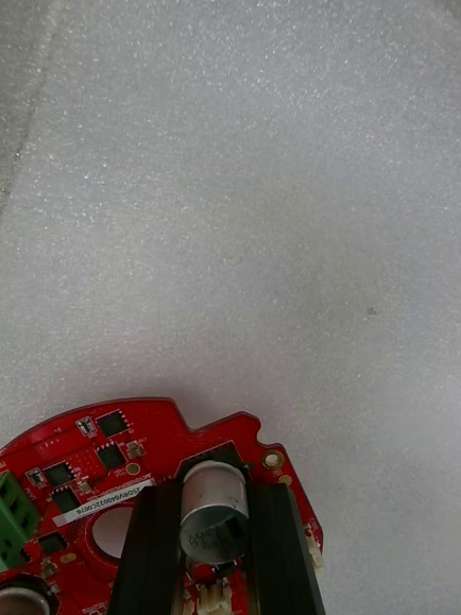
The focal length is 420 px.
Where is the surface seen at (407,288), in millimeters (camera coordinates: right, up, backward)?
(48, 5, -115)

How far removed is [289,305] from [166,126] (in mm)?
54

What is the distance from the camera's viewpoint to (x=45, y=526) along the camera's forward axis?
10.9 cm

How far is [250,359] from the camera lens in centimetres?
11.7

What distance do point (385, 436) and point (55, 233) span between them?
11.3cm

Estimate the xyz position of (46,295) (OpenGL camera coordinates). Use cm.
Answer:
(-4.7, 0.3, -10.4)

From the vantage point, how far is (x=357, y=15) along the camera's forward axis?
0.295ft

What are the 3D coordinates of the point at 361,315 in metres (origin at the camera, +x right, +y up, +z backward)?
(0.036, -0.002, -0.117)

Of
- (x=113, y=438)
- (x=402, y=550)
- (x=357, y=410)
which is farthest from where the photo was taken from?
(x=402, y=550)

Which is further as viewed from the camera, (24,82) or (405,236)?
(405,236)

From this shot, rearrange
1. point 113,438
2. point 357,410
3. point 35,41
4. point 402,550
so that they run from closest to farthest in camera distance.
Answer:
point 35,41 → point 113,438 → point 357,410 → point 402,550

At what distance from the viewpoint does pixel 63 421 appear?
103mm

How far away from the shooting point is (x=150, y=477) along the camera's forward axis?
10.8cm

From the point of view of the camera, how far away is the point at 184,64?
89 mm

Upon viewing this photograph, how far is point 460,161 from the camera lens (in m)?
0.104

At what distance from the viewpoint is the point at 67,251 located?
0.101 m

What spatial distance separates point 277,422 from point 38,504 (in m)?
0.069

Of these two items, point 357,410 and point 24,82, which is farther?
point 357,410

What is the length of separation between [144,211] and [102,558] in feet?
0.311

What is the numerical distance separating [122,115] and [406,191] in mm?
71

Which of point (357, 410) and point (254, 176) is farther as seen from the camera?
point (357, 410)

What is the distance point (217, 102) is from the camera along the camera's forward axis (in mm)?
93

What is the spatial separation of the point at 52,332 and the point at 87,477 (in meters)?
0.038
